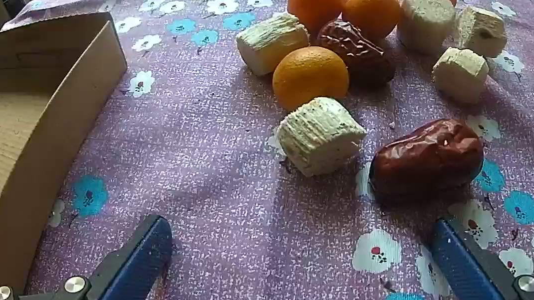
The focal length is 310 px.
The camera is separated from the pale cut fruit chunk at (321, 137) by 11.0 centimeters.
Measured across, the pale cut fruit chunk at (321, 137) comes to 2.9 centimeters.
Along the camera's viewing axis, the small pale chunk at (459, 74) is 13.7 centimeters out.
